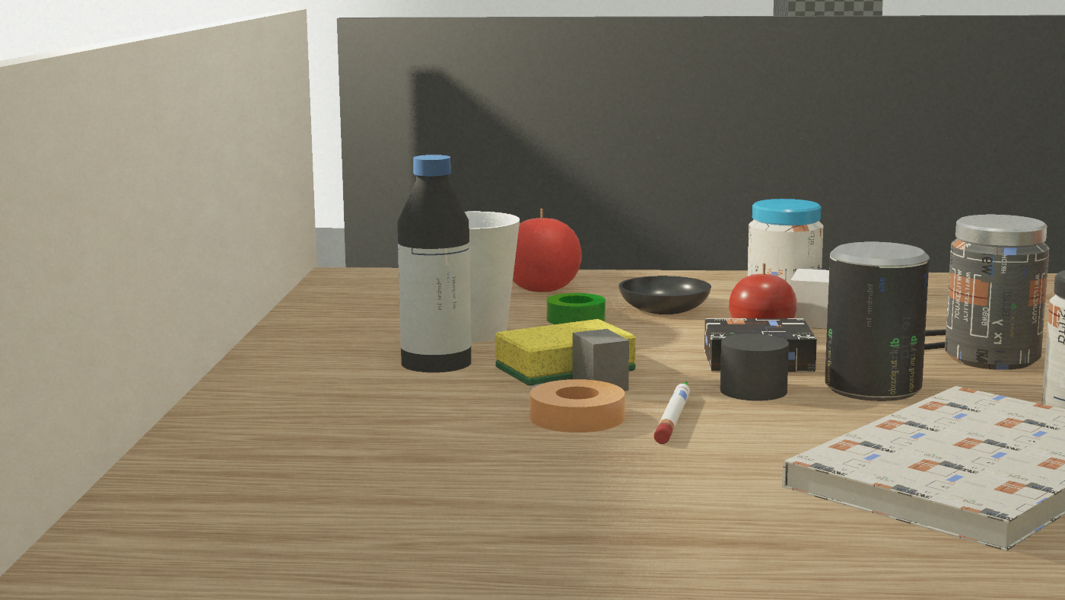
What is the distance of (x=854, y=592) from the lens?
79.7cm

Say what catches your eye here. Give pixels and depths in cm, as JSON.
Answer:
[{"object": "bottle", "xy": [433, 272], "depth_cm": 119.4}, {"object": "sponge", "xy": [547, 350], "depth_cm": 117.4}]

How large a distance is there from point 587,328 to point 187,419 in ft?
1.097

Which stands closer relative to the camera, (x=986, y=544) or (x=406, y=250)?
(x=986, y=544)

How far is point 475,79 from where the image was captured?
5.986 ft

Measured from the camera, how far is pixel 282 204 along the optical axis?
4.820ft

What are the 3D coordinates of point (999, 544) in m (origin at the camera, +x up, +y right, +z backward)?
(-0.140, 0.268, -0.854)

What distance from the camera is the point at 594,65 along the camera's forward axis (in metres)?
1.810

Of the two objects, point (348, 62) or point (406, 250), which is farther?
point (348, 62)

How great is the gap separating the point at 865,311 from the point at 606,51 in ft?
2.540

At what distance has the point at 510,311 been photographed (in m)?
1.414

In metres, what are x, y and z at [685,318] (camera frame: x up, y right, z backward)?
(-0.017, 0.142, -1.384)

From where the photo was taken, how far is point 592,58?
180.8cm

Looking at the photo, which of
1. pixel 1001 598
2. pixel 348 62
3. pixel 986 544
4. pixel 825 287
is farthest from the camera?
pixel 348 62

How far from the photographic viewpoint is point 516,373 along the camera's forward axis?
3.910 ft

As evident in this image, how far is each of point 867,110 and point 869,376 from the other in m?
0.750

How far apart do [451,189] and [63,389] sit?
39.2 cm

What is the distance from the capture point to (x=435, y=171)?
119.0cm
